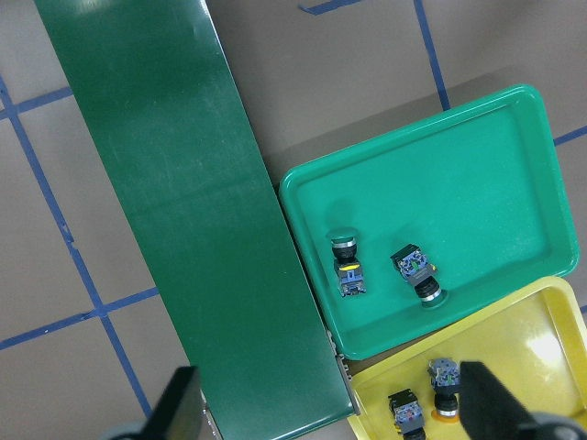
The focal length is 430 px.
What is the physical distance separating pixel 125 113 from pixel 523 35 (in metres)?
0.48

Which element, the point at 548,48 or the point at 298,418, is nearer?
the point at 298,418

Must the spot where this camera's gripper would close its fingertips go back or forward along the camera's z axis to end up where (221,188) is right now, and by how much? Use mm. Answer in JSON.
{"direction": "forward", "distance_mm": 280}

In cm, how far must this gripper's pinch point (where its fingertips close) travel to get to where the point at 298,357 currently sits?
32.9

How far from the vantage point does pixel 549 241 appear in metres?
0.56

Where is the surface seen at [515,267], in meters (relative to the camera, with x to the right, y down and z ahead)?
(0.291, 0.062, 0.563)

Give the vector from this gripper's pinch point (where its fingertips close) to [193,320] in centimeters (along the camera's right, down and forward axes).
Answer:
(-12.0, 4.9, 29.5)

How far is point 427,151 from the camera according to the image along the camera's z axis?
527mm

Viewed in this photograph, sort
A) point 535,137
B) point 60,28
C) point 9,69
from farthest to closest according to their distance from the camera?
1. point 535,137
2. point 9,69
3. point 60,28

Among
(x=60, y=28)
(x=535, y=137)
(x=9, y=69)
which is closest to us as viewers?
(x=60, y=28)

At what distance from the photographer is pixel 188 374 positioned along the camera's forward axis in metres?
0.14

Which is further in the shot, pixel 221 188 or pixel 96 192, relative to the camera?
pixel 96 192

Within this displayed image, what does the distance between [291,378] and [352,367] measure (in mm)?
111

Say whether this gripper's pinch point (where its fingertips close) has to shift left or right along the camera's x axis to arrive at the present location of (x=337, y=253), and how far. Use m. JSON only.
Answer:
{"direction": "right", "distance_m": 0.038}

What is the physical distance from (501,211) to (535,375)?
9.45 inches

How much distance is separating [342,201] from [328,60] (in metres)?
0.17

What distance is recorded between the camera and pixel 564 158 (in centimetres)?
55.2

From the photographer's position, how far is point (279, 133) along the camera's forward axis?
1.668ft

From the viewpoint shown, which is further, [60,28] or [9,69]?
[9,69]

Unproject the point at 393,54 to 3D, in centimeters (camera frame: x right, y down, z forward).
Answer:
(11.7, -19.9, 51.1)

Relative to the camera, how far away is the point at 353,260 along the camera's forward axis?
0.51 metres

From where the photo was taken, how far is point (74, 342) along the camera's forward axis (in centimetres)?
51.2

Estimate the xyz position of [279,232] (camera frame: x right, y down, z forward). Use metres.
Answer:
(-0.017, 0.013, 0.451)

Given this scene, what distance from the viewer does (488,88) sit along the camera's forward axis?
1.736 ft

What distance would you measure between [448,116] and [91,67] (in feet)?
1.28

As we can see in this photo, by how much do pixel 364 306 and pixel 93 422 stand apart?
36.9 centimetres

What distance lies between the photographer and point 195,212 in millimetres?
440
